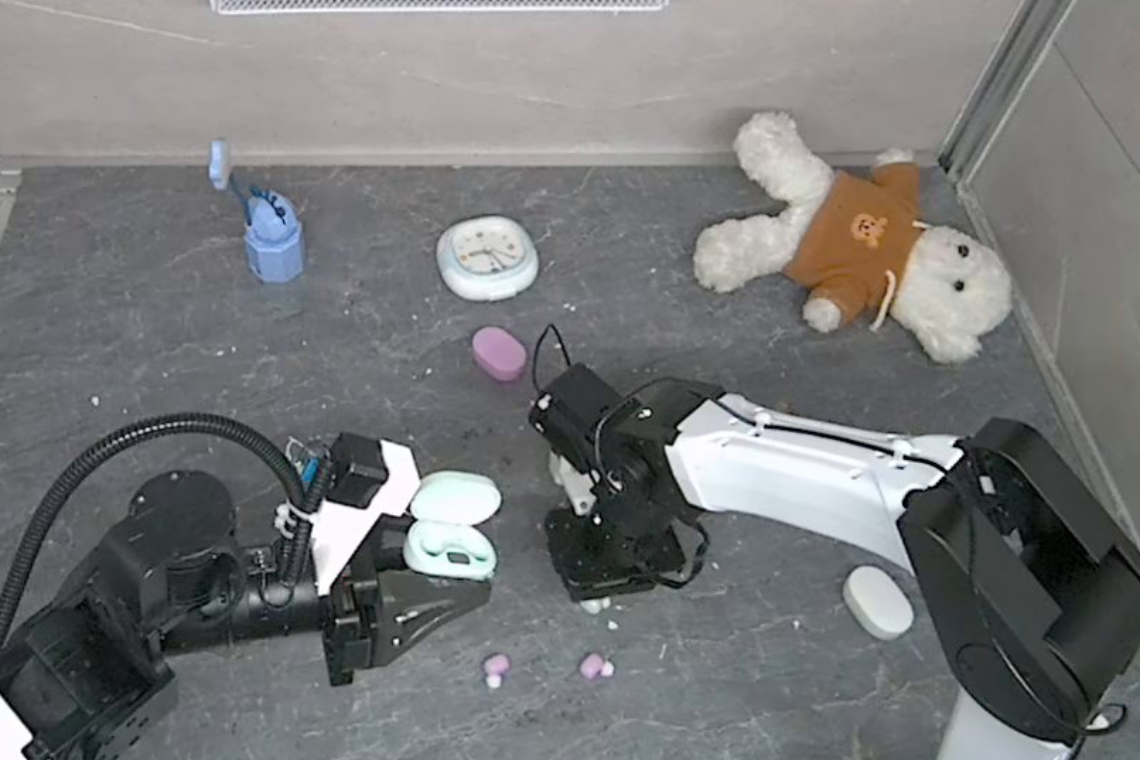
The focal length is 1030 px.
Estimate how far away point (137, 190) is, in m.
1.215
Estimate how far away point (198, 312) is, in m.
1.098
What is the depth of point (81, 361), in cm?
105.8
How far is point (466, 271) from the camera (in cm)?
108.6
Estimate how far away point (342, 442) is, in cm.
58.0
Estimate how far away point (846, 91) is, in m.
1.193
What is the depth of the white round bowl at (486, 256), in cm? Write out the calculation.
Opposite edges: (434, 256), (539, 256)
Physical size ≈ 11.1 cm
Apparent size = 539 − 434 = 105 px
Distance from the camera = focal length × physical size / apparent size = 1030 × 11.1 / 105 = 108.9 cm
